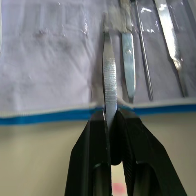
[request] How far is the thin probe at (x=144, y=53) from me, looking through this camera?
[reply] 13.3 cm, roughly.
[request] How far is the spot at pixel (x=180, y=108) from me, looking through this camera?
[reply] 12.3 cm, roughly.
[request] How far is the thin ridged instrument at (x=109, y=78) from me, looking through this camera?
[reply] 11.2 cm, roughly.
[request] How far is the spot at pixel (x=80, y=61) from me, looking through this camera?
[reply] 12.3 cm, roughly.
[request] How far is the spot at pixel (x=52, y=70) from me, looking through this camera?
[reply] 11.9 cm, roughly.
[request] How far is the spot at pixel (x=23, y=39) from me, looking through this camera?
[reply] 12.8 cm, roughly.
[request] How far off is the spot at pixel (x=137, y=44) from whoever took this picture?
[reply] About 13.5 cm.
